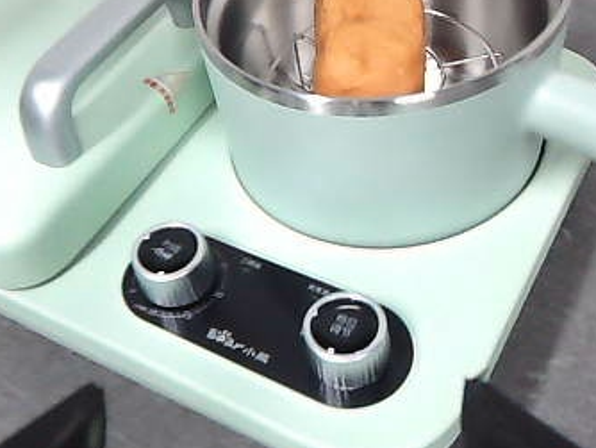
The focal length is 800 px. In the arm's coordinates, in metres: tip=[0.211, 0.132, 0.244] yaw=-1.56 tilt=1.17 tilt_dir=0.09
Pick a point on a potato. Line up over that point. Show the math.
Potato: at (370, 31)
Where the gripper would land: below the image
Offset right in the image ≈ 0.023 m
Offset up in the image ≈ 0.215 m
Image right, in the arm's axes = (cos(yaw), sin(yaw)) = (cos(-1.56), sin(-1.56)) = (0.011, -1.000)
Image up, in the arm's axes = (-sin(yaw), cos(yaw)) = (1.000, 0.011)
Move = offset right × image right + offset up × image up = 0.023 × (0.011, -1.000) + 0.215 × (1.000, 0.011) = (0.215, -0.021) m
Goal = tip + move = (0.211, 0.132) + (0.215, -0.021) = (0.426, 0.111) m
Distance to move = √(0.215² + (-0.021)²) = 0.216 m
Lined up to begin with (within 0.02 m)? 0.216 ≥ 0.02, so no
